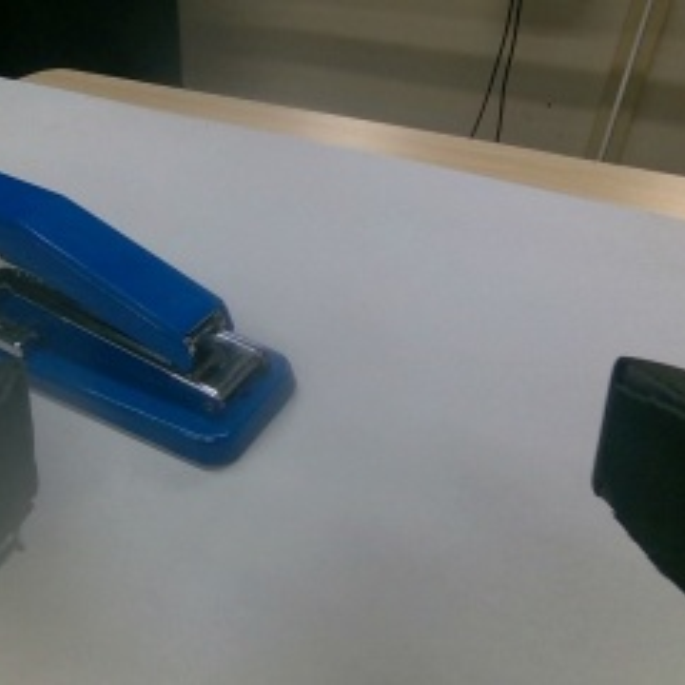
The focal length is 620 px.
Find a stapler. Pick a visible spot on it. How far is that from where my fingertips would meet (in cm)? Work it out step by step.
Where the fingertips would meet: pixel (307, 377), depth ≈ 11.2 cm
Stapler: pixel (84, 306), depth ≈ 21.5 cm
Ahead = object depth - fingertip depth = 21.5 - 11.2 = 10.3 cm
Right of the fingertips ≈ -6.9 cm
Down from the fingertips ≈ -1.9 cm
Straight-line distance = √(ahead² + right² + down²) = √(10.3² + (-6.9)² + (-1.9)²) = 12.5 cm
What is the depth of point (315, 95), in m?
1.499
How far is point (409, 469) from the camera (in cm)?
18.6
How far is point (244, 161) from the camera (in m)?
0.363
